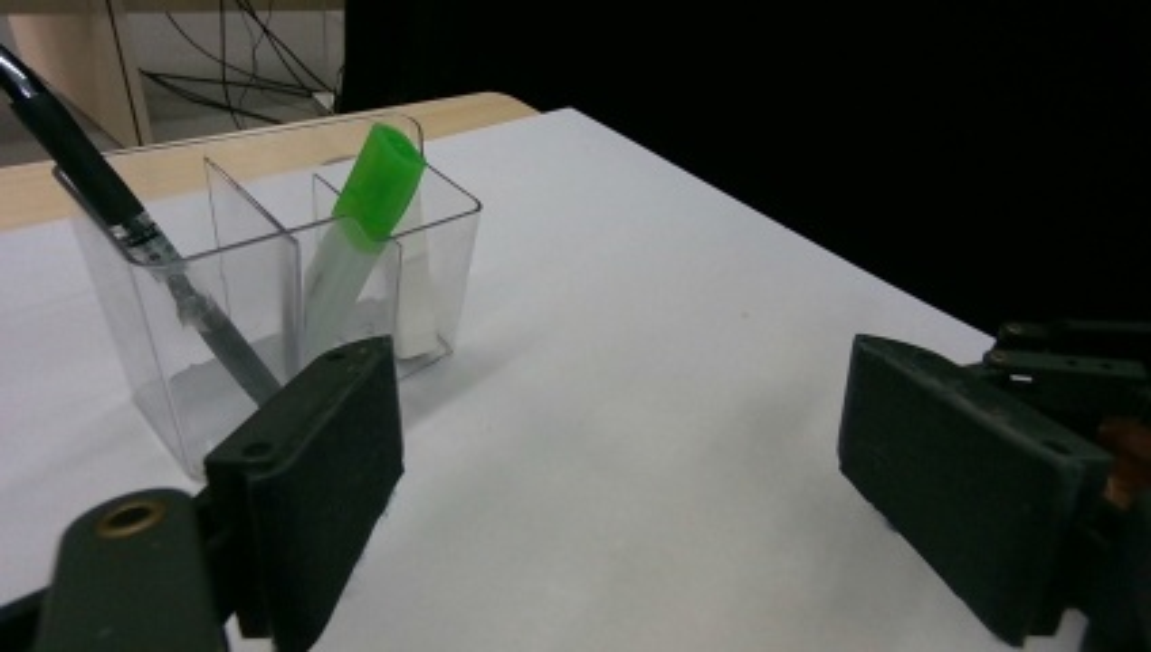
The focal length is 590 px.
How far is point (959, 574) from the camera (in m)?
0.07
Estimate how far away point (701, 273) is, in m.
0.42
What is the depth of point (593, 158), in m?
0.52
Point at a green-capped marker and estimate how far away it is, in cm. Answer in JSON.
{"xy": [365, 215], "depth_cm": 20.9}
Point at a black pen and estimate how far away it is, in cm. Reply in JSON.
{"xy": [85, 175], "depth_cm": 17.4}
